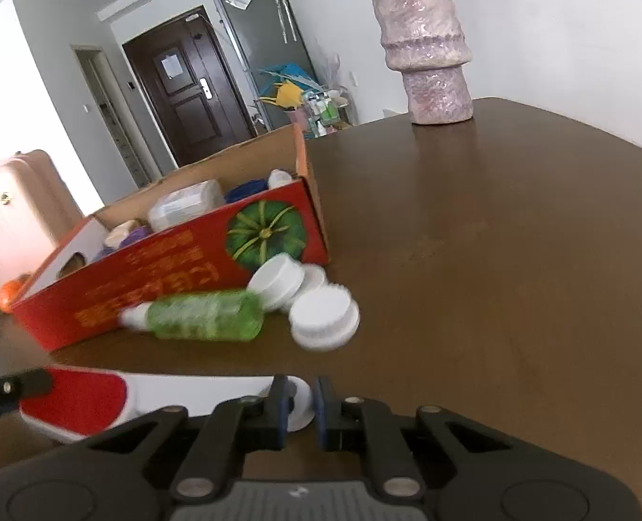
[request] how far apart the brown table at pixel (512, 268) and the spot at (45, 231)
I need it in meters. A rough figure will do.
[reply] Around 0.67 m.
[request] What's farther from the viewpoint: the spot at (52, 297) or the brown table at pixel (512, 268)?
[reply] The more distant is the spot at (52, 297).
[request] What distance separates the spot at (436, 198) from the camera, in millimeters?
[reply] Its depth is about 309 mm.
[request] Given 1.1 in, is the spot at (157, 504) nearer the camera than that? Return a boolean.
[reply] false
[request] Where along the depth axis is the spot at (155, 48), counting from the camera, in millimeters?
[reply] Somewhere near 3643 mm.
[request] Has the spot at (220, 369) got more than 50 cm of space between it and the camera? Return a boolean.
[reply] false
